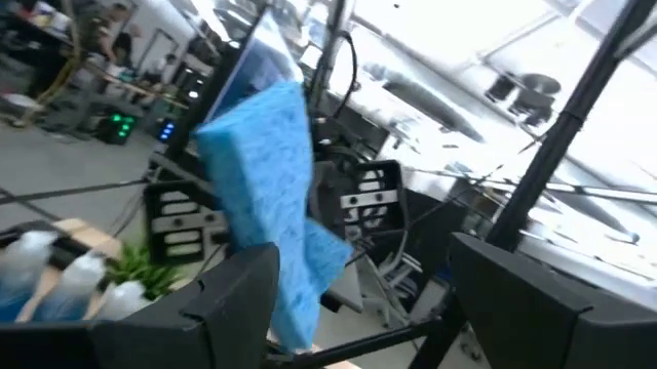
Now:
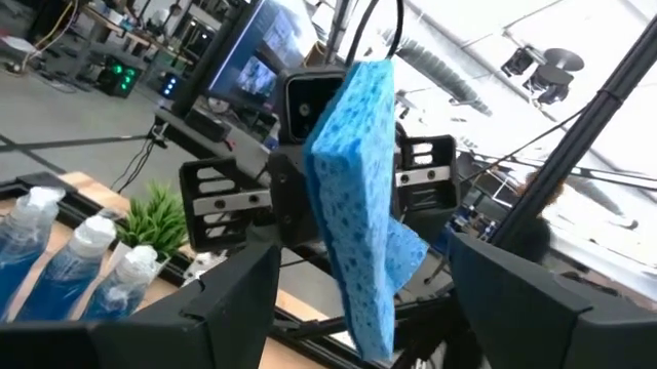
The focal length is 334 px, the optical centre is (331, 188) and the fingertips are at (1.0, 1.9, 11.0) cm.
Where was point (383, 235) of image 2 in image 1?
[297, 230]
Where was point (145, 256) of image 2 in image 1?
[132, 290]
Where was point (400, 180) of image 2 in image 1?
[349, 202]
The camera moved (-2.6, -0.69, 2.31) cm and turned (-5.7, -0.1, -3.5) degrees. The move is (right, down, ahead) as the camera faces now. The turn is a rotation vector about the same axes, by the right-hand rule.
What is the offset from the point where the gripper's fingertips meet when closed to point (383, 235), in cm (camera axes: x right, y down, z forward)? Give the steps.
Match in image 1: (297, 230)
Lens distortion: small
Corrected for the turn = (297, 230) rotated by (5.7, 0.1, 3.5) degrees = (296, 194)
Disparity in x = 296 − 383 = -87 px
Pixels from centre = 296 − 331 = -35 px
Depth = (focal length × move right − pixels from centre × move ahead) ÷ disparity = (334 × (-2.6) − (-35) × 2.31) ÷ (-87) = (-868.4 − (-80.85)) ÷ (-87) = -787.55 ÷ (-87) = 9.1 cm
Right of the camera = (x − centre x) × depth ÷ focal length = (383 − 331) × 9.1 ÷ 334 = 1.4 cm
Down from the camera = (y − centre y) × depth ÷ focal length = (235 − 188) × 9.1 ÷ 334 = 1.3 cm
From the fingertips = (right, down, depth) − fingertips = (1.4, 1.3, 9.1) − (1.0, 1.9, 11.0) = (0.4, -0.6, -1.9) cm
Would the fingertips close on that exact spot? maybe
